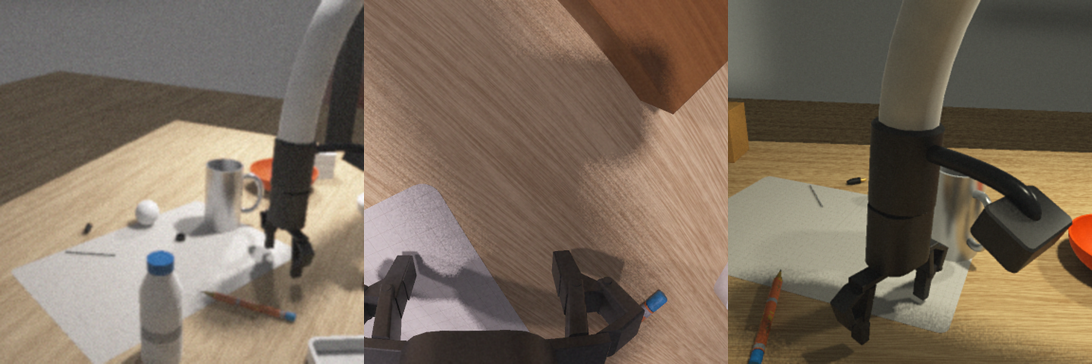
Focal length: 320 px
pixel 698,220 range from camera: 19.2 centimetres
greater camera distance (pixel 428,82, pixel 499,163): pixel 499,163
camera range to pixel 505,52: 13.4 centimetres
